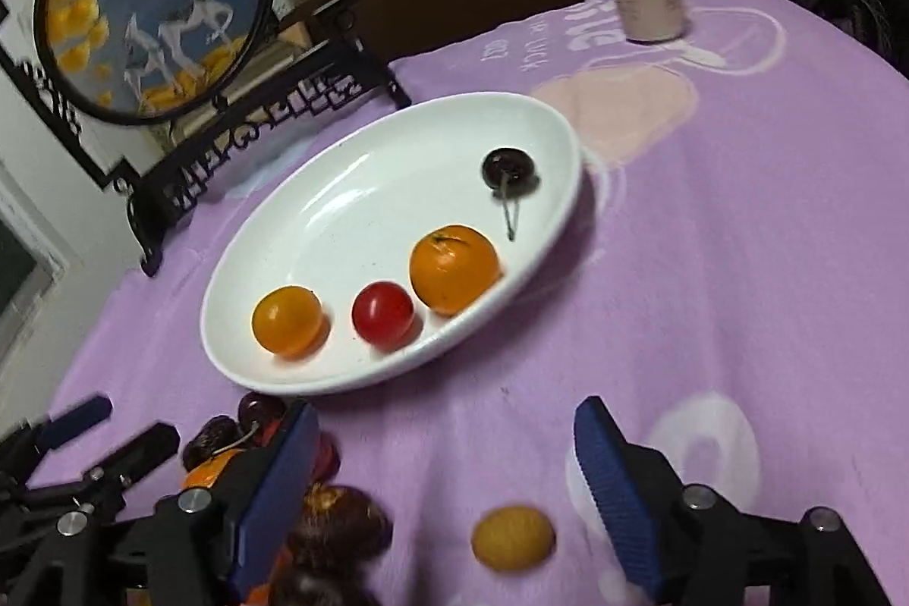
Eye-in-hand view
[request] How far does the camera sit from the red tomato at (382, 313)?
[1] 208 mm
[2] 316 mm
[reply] 1
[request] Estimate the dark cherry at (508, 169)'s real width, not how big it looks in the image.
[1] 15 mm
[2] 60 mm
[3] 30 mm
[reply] 3
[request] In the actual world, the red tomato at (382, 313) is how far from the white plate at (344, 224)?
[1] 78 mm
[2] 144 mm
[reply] 2
